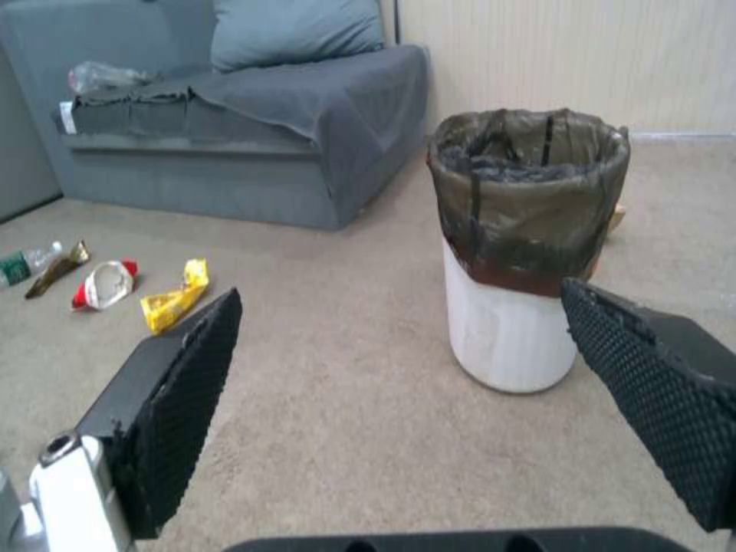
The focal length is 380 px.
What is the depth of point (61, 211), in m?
1.56
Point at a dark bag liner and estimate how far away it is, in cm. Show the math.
Position in the image: (530, 182)
Opposite edges: (433, 178), (611, 213)
Span in the image = √((611 - 433)² + (213 - 178)²) = 181 px
Physical span ≈ 22.4 cm
Depth = focal length · physical span / span in the image = 380 · 22.4 / 181 = 47.0 cm
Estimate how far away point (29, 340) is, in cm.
87.5
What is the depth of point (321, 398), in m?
0.62
